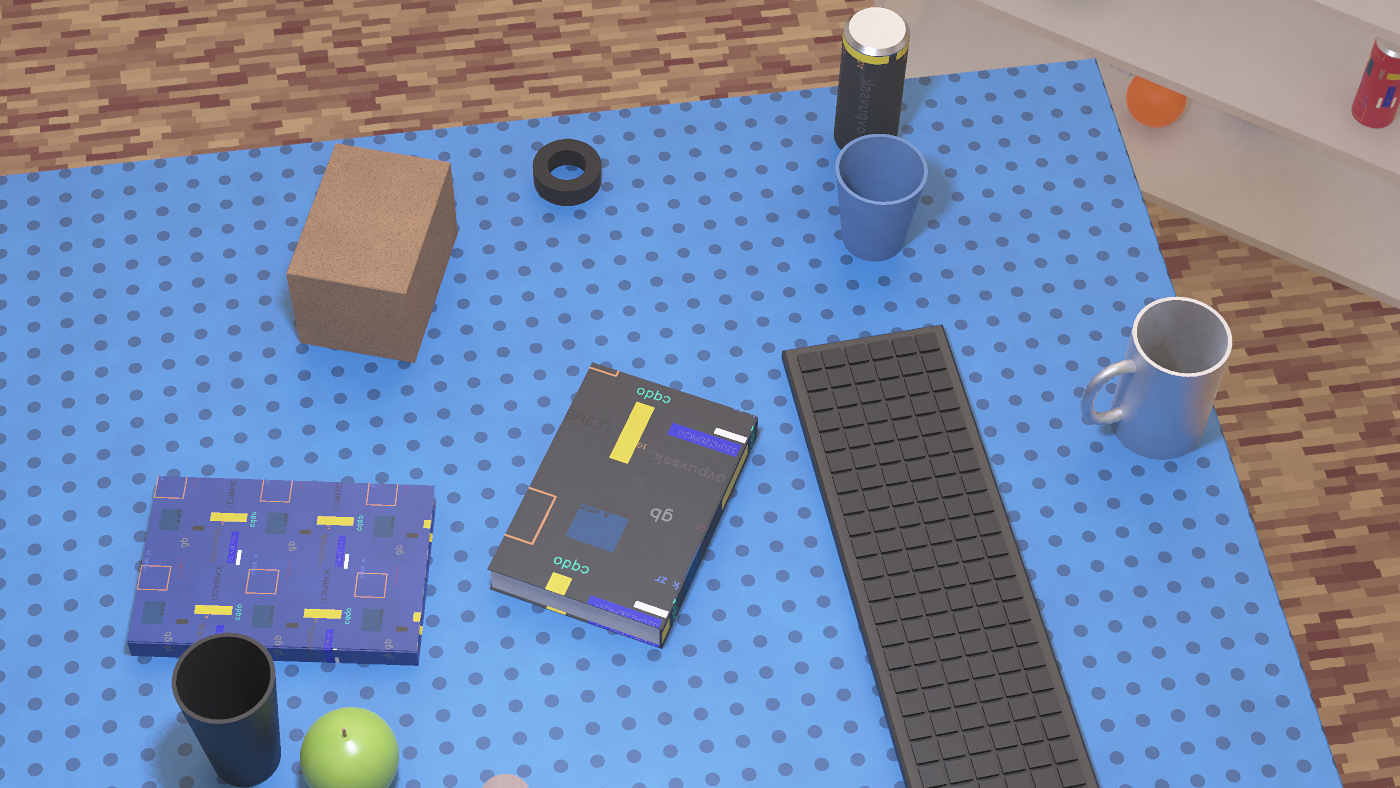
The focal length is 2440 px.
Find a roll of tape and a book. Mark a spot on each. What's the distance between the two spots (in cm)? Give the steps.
Roll of tape: pixel (571, 187), depth ≈ 198.2 cm
Book: pixel (286, 568), depth ≈ 176.9 cm
Offset in the image plane ≈ 35.4 cm
Depth offset = 198.2 − 176.9 = 21.3 cm
Straight-line distance = √(offset in the image plane² + depth offset²) = √(35.4² + 21.3²) = 41.3 cm
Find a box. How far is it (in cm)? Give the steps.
Location: (373, 252)
Edges: (340, 349), (404, 155)
Size in pixels = √((404 − 340)² + (349 − 155)²) = 204 px
Real size ≈ 15.9 cm
Depth = focal length × real size ÷ size in pixels = 2440 × 15.9 ÷ 204 = 190.2 cm
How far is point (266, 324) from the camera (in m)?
1.92
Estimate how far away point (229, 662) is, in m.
1.65
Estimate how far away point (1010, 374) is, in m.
1.91
